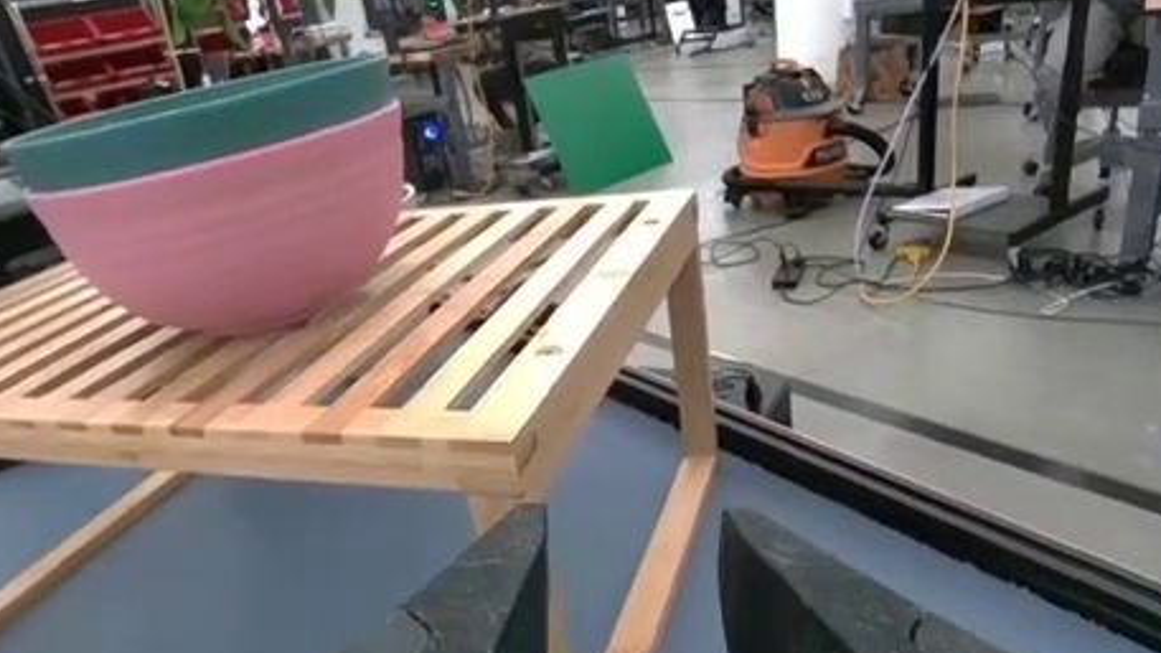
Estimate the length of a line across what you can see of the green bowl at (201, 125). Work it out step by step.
True span ≈ 13.7 cm
Edge pixels: (15, 169), (388, 79)
Apparent span = √((388 − 15)² + (169 − 79)²) = 384 px
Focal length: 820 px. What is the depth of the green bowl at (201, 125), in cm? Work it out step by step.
Depth = focal length × true span ÷ apparent span = 820 × 13.7 ÷ 384 = 29.3 cm
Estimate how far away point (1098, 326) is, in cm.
217.2
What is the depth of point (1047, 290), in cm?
241.9
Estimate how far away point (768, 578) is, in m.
0.09
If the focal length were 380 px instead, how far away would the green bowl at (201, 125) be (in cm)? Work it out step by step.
Depth = focal length × true span ÷ apparent span = 380 × 13.7 ÷ 384 = 13.6 cm
